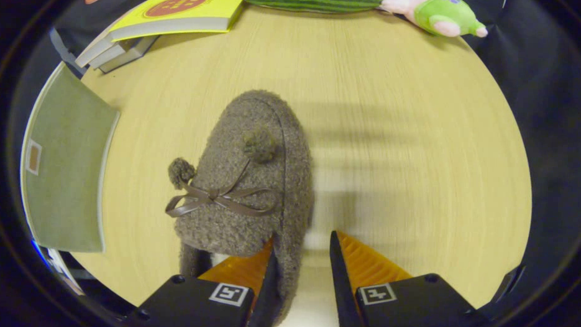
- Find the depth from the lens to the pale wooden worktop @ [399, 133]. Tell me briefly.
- Roughly 205 millimetres from the viewpoint.
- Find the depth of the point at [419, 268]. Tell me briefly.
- Roughly 153 millimetres from the viewpoint.
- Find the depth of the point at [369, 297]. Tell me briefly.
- Roughly 62 millimetres from the viewpoint.
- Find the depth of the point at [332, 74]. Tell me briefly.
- Roughly 237 millimetres from the viewpoint.
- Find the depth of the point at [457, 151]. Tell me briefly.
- Roughly 193 millimetres from the viewpoint.
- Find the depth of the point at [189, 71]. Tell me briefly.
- Roughly 257 millimetres from the viewpoint.
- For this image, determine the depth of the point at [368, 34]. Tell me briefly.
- It's roughly 271 millimetres from the lens.
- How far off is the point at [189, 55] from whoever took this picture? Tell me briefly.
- I'd estimate 273 millimetres.
